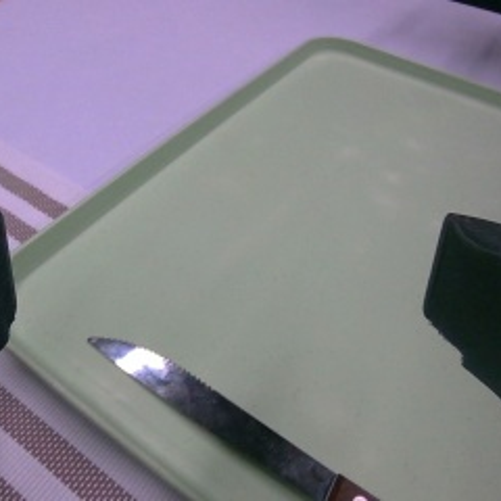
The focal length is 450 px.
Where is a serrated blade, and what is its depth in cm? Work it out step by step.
Pixel: (205, 408)
Edge pixels: (205, 426), (224, 399)
Size in pixels = sqrt((224 - 205)^2 + (426 - 399)^2) = 33 px
Physical size: about 1.3 cm
Depth = focal length * physical size / size in pixels = 450 * 1.3 / 33 = 17.7 cm
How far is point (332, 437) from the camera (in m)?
0.168
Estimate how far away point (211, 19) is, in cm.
43.6
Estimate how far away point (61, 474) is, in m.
0.158
